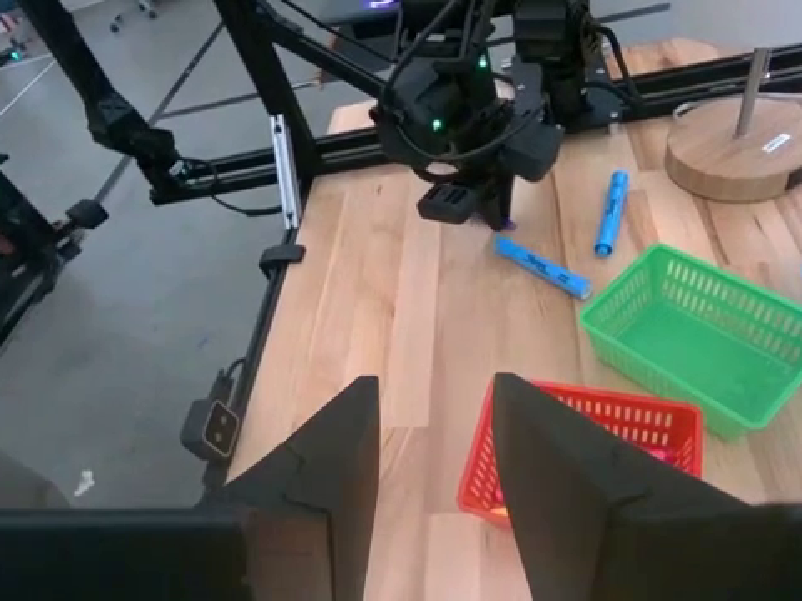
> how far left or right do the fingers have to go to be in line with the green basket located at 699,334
right: 0.262 m
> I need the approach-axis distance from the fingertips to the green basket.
around 0.336 m
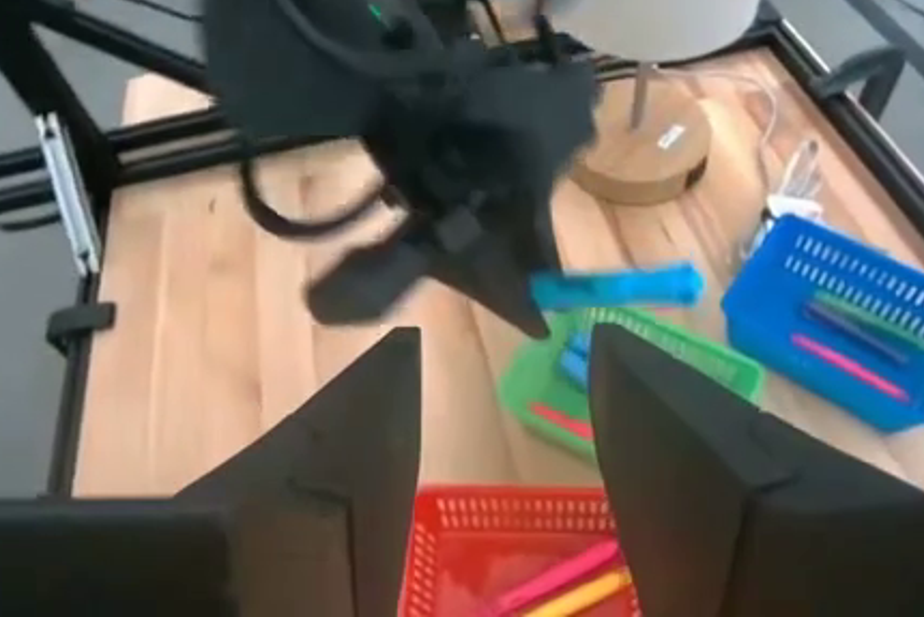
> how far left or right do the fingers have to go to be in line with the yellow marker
right: 0.096 m
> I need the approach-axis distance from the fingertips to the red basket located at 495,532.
around 0.275 m
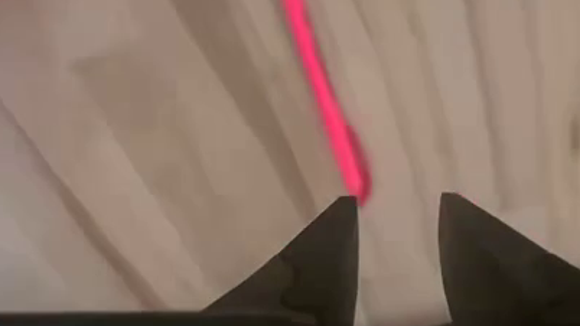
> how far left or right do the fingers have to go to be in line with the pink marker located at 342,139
left: 0.019 m
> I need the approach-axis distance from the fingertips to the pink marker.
around 0.154 m
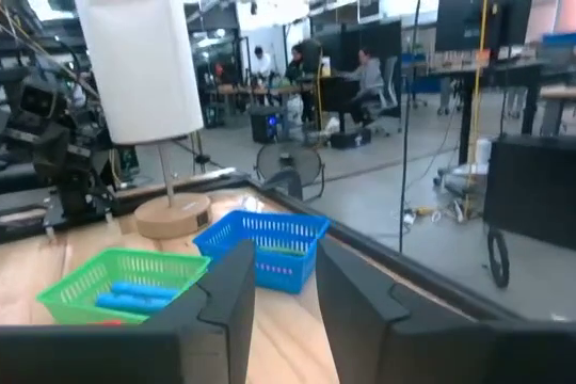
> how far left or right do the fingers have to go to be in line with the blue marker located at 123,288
left: 0.172 m
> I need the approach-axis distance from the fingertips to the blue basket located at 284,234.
around 0.349 m
